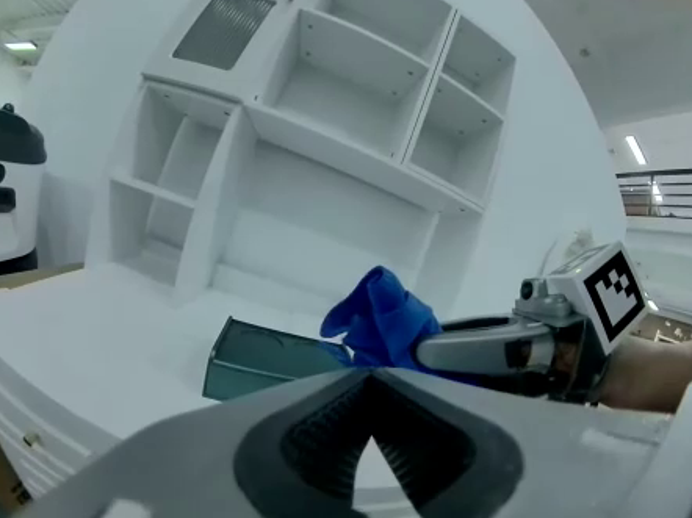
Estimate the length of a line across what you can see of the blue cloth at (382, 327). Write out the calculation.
Physical span ≈ 6.9 cm
Endpoints: (348, 296), (412, 355)
Apparent span = √((412 − 348)² + (355 − 296)²) = 87 px
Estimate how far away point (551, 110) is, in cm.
99.7
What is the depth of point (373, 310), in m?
0.167
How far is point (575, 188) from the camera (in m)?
1.088
